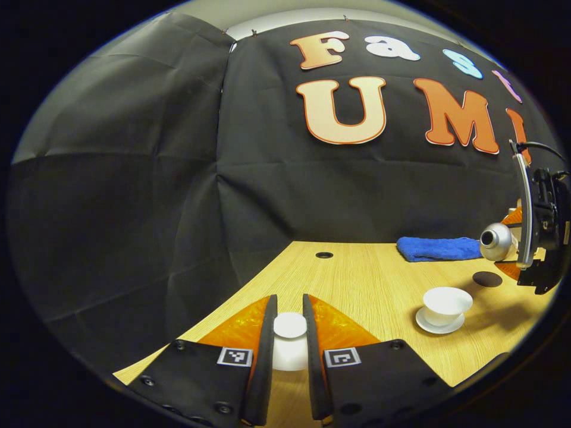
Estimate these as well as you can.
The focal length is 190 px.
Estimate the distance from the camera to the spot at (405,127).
48.2 cm
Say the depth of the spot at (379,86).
46.3 cm
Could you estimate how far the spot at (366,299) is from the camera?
30.8 cm
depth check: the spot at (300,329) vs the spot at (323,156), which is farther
the spot at (323,156)
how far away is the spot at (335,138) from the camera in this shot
58.4 cm
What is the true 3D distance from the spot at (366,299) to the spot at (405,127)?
60.1 cm
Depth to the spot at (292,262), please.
53.4 cm
